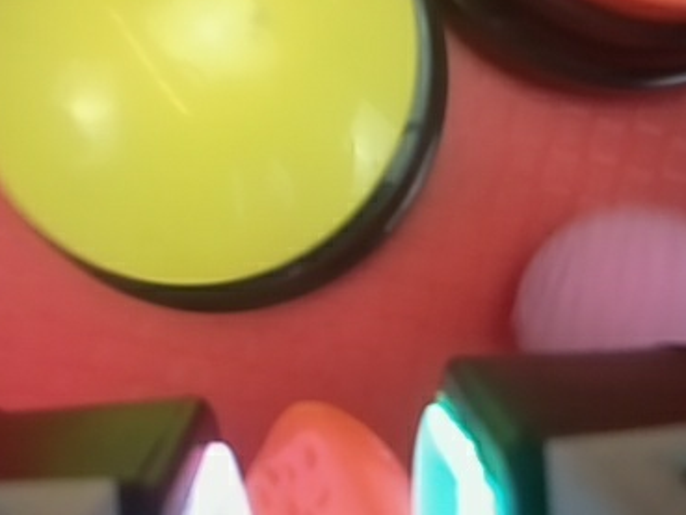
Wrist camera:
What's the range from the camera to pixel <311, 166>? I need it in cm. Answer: 9.4
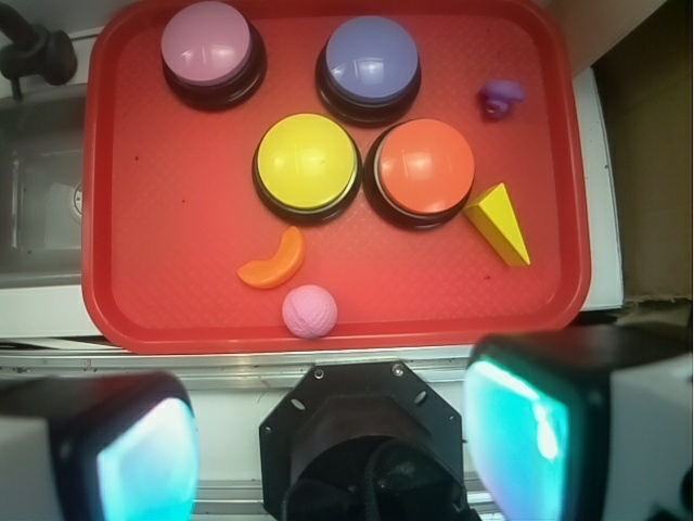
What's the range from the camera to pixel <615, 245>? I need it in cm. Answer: 30.7
